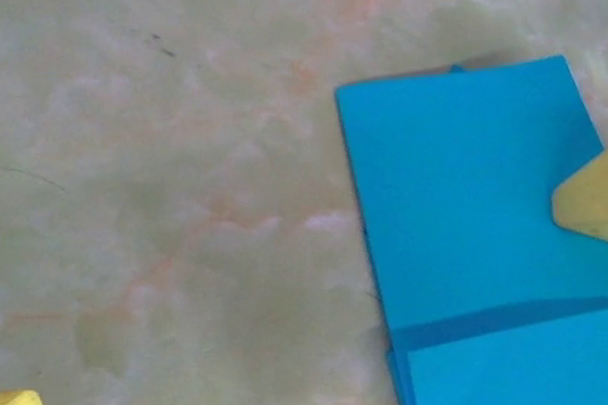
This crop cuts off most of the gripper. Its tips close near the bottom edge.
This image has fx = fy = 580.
<question>The part-folded teal paper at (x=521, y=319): still ahead of the fingertips after they advance 4.7 cm in the direction they face?
A) No
B) Yes</question>
<answer>B) Yes</answer>
<question>Does the part-folded teal paper lie left or right of the jaws?
A) left
B) right</question>
<answer>B) right</answer>
